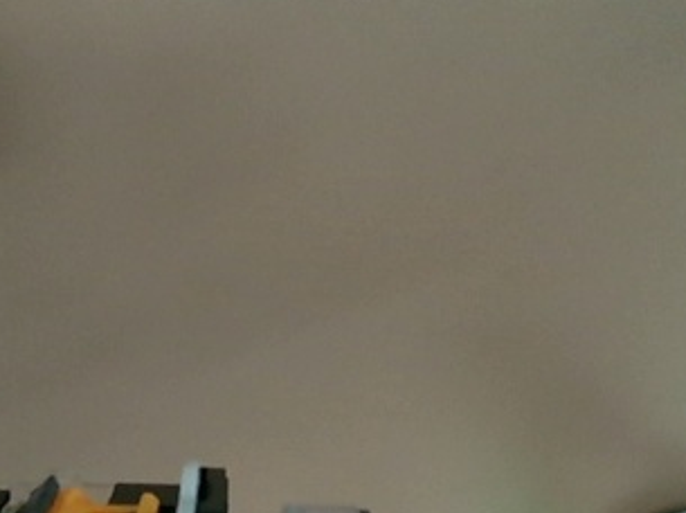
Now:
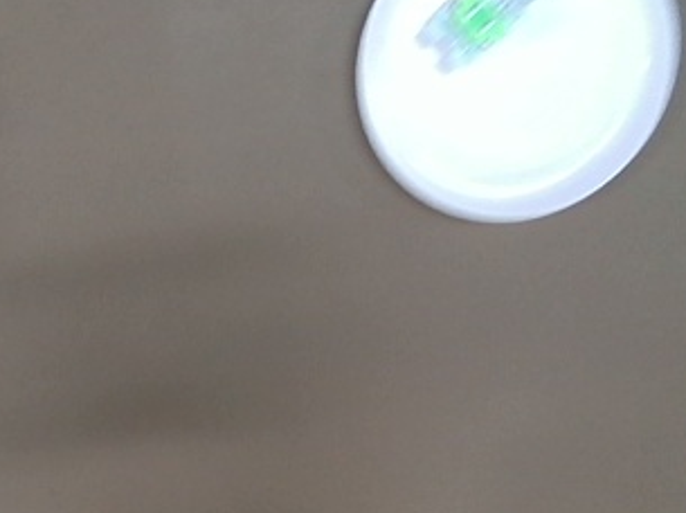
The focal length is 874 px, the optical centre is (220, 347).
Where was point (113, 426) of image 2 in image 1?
[301, 274]
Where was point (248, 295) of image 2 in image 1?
[449, 56]
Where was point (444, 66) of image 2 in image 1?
out of view
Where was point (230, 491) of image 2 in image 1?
[458, 312]
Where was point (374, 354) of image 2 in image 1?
[621, 89]
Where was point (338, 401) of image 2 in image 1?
[580, 163]
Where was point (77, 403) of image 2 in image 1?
[251, 260]
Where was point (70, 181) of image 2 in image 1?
out of view
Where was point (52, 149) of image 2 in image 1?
out of view
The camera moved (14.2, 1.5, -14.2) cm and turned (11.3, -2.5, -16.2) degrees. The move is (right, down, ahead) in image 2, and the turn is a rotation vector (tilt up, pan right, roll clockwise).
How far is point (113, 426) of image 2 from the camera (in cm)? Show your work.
In image 1: (301, 274)
Lens distortion: small
With the camera's turn undone = (301, 274) rotated by (-11.3, 2.5, 16.2) degrees = (333, 476)
Shift in x = 333 - 113 = 220 px
Pixels from centre = 333 - 220 = 113 px
Depth = (focal length * move right - pixels from centre * move ahead) / shift = (874 * 14.2 - 113 * (-14.2)) / 220 = (12410.8 - (-1604.6)) / 220 = 14015.4 / 220 = 63.7 cm
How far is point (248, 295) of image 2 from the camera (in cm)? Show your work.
In image 1: (449, 56)
Lens distortion: small
With the camera's turn undone = (449, 56) rotated by (-11.3, 2.5, 16.2) degrees = (528, 311)
Shift in x = 528 - 248 = 280 px
Pixels from centre = 528 - 220 = 308 px
Depth = (focal length * move right - pixels from centre * move ahead) / shift = (874 * 14.2 - 308 * (-14.2)) / 280 = (12410.8 - (-4373.6)) / 280 = 16784.4 / 280 = 59.9 cm
